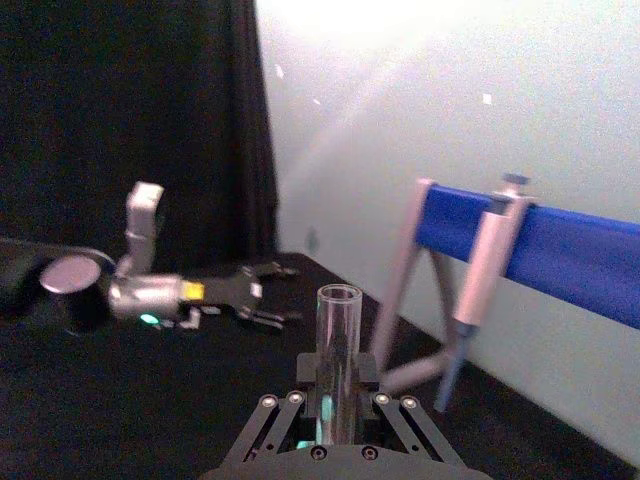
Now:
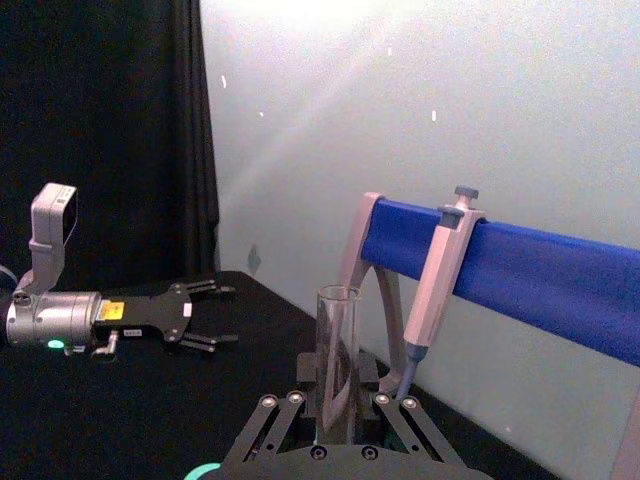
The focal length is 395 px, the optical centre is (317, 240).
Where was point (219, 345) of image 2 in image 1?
[286, 322]
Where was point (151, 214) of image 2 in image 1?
[217, 201]
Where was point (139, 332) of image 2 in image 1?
[218, 310]
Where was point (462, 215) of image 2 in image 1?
[511, 201]
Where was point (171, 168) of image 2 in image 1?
[233, 157]
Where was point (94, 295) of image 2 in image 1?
[178, 277]
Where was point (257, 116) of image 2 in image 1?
[312, 104]
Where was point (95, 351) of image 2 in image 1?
[181, 325]
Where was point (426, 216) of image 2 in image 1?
[478, 201]
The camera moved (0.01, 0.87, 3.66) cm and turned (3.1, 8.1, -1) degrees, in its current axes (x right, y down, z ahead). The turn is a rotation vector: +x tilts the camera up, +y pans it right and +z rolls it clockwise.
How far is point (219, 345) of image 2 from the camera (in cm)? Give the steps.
In image 1: (286, 322)
Lens distortion: small
Without the rotation = (286, 322) rotated by (-3.1, -8.1, 1) degrees = (226, 346)
Disparity in x = 226 - 219 = 7 px, too small to triangulate
Depth by eye ≈ 43.2 cm
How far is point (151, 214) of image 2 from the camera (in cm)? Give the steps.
In image 1: (217, 201)
Lens distortion: small
Without the rotation = (217, 201) rotated by (-3.1, -8.1, 1) degrees = (156, 219)
Disparity in x = 156 - 151 = 5 px, too small to triangulate
Depth by eye ≈ 97.9 cm
